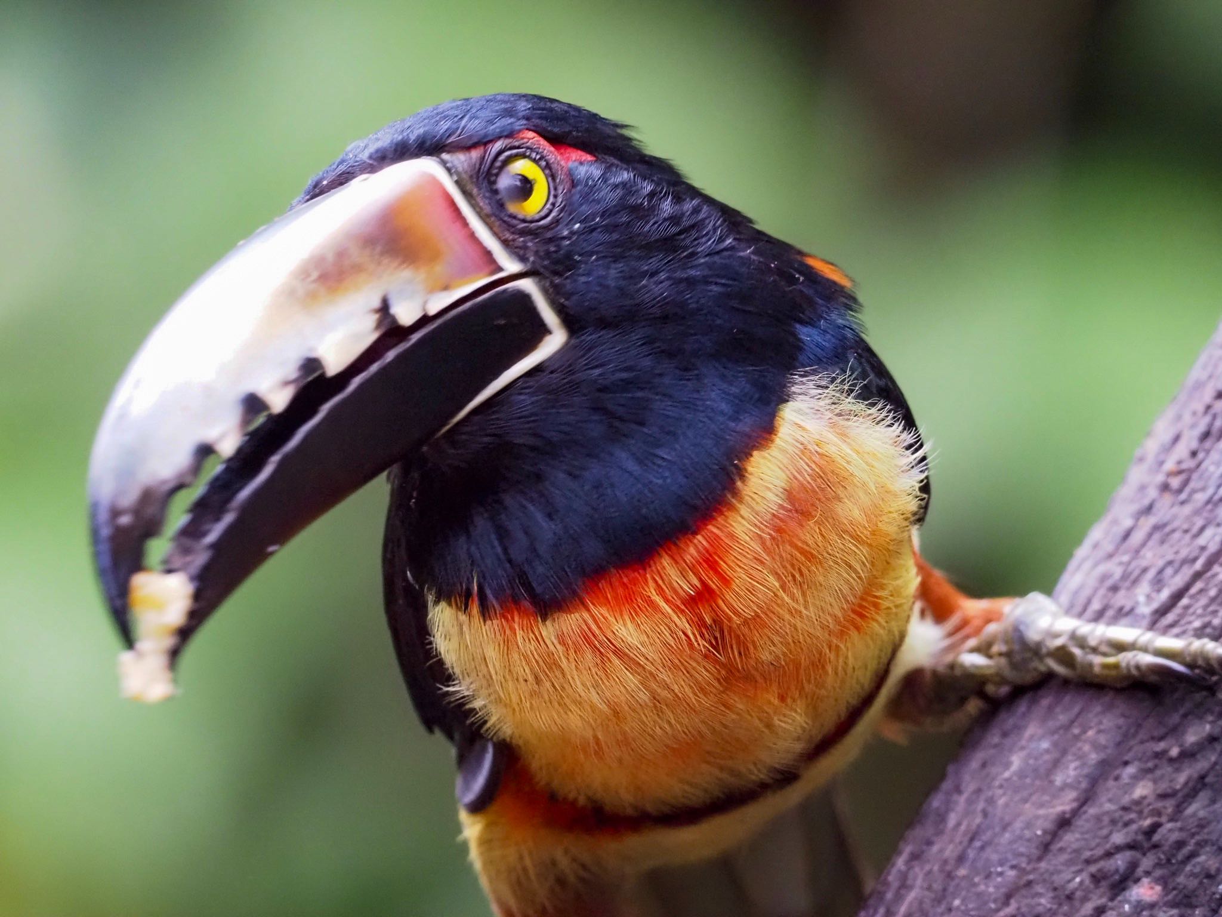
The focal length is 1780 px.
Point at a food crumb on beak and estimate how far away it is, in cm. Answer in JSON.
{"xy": [154, 633], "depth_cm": 26.2}
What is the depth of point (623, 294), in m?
0.296
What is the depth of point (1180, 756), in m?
0.297
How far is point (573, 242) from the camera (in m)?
0.293
